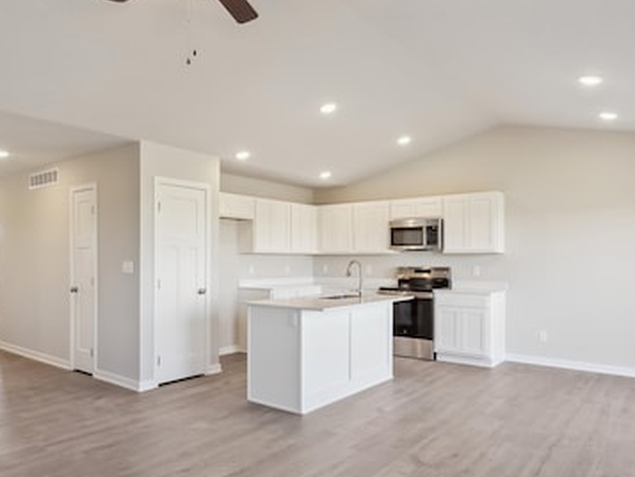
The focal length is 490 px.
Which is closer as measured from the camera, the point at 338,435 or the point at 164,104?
the point at 338,435

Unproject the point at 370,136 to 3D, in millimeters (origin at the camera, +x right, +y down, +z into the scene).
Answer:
(653, -1268, 6286)

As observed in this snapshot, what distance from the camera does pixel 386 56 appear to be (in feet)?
14.5

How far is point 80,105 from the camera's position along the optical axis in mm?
4191

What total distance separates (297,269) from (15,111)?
498cm

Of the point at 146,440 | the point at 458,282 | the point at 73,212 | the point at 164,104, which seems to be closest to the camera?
the point at 146,440

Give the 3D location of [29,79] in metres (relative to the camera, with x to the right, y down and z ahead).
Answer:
(-2.16, -1.19, 3.63)

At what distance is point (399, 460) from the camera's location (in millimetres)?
3307

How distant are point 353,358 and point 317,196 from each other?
4110 mm

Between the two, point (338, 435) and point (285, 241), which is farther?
point (285, 241)

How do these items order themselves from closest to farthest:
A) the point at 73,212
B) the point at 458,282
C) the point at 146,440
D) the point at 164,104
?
the point at 146,440
the point at 164,104
the point at 73,212
the point at 458,282

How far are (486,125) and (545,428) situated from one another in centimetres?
400

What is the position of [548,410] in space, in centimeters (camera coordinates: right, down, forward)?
(204, 153, 445)

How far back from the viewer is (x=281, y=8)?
3532 millimetres

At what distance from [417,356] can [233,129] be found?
374 cm

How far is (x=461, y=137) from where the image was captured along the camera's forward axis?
22.6ft

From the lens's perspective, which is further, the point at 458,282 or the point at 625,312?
the point at 458,282

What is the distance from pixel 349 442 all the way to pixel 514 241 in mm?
3967

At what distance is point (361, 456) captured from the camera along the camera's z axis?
11.0ft

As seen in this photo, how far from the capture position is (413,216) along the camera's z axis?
6992 mm

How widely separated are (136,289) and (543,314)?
485 centimetres

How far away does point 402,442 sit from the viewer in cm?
362

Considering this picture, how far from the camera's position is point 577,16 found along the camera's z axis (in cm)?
310
